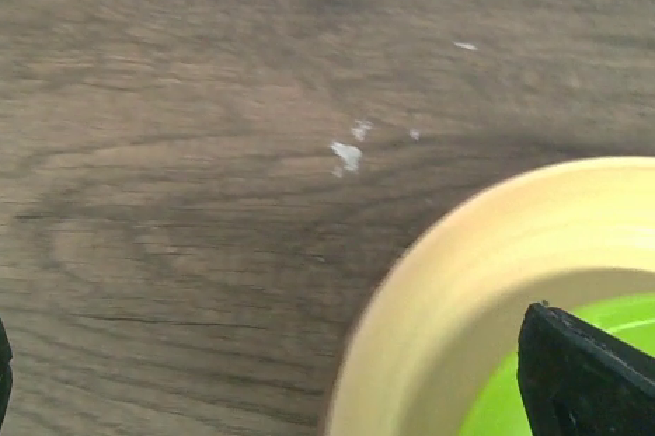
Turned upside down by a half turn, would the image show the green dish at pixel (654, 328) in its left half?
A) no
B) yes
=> B) yes
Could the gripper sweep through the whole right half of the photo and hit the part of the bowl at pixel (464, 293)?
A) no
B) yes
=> B) yes
